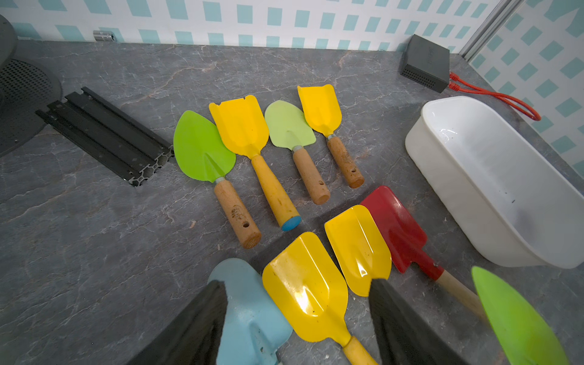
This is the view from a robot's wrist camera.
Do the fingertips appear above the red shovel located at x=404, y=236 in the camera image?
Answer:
No.
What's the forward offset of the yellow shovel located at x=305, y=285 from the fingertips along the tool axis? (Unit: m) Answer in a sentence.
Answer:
In the pointing direction, the distance still to close between the jaws and the yellow shovel located at x=305, y=285 is 0.08 m.
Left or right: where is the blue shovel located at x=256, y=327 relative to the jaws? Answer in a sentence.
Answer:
Measured against the claw, the blue shovel located at x=256, y=327 lies left.
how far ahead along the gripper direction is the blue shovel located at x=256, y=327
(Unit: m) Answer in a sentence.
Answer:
Depth-wise, along the approach, the blue shovel located at x=256, y=327 lies in front of the fingers by 0.05 m.
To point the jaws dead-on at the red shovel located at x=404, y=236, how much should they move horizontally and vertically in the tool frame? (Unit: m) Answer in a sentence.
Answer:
Aligning the claw with the red shovel located at x=404, y=236 in gripper coordinates takes 0.14 m to the right and 0.10 m down.
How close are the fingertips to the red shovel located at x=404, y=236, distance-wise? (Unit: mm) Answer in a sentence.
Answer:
Measured from the fingertips, the red shovel located at x=404, y=236 is 225 mm away.
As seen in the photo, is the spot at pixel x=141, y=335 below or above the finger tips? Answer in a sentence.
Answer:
In the photo, the spot at pixel x=141, y=335 is below the finger tips.
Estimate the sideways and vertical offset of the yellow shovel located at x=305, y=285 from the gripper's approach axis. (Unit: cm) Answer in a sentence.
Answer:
To center the yellow shovel located at x=305, y=285 on the tool axis, the gripper moves 1 cm to the right and 11 cm down.
